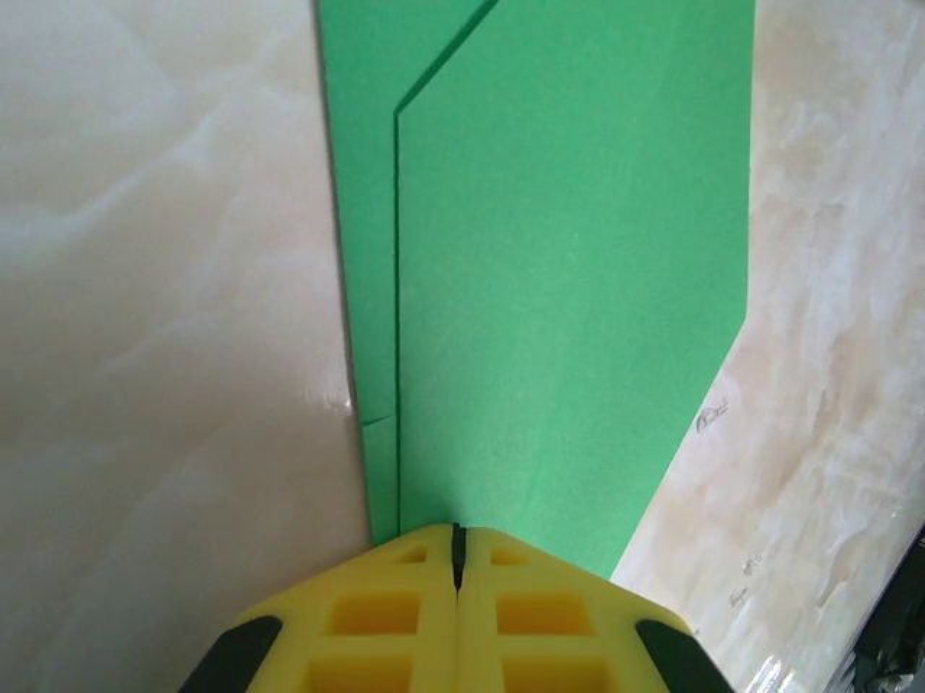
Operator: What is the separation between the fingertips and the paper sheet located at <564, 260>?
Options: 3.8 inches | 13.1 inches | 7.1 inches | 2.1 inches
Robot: 2.1 inches
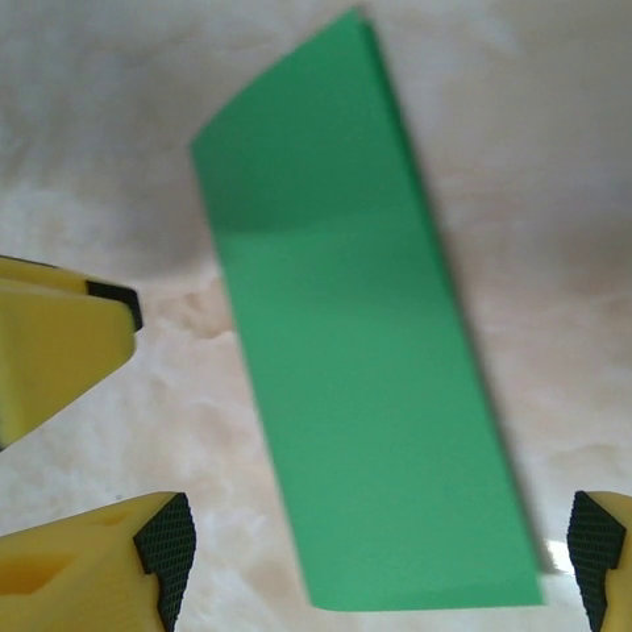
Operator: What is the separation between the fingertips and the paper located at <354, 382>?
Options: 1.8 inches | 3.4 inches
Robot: 3.4 inches
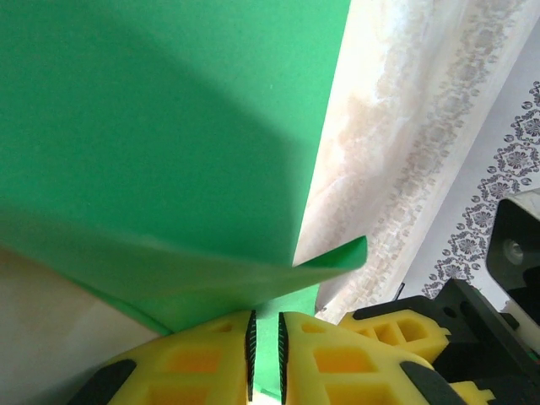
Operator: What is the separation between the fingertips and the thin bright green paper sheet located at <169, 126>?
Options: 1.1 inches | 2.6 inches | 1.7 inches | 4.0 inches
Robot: 2.6 inches
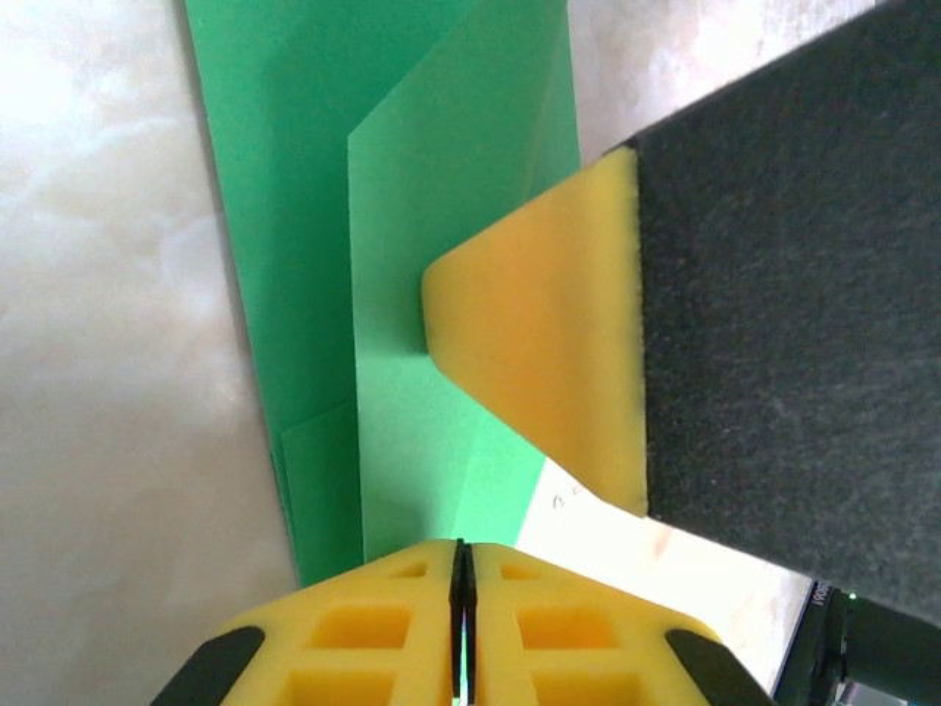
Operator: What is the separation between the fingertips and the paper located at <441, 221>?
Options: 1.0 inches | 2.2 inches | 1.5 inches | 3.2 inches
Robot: 2.2 inches
